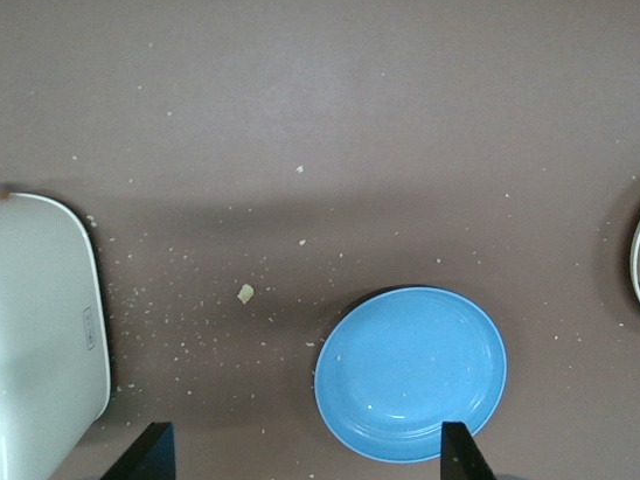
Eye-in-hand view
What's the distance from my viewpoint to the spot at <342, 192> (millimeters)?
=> 431 mm
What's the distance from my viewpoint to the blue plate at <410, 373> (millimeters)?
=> 467 mm
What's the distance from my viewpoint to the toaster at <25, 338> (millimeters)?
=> 313 mm
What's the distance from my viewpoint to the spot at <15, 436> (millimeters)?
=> 303 mm
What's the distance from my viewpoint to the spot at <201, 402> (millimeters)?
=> 469 mm
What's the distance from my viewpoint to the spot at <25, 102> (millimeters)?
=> 402 mm
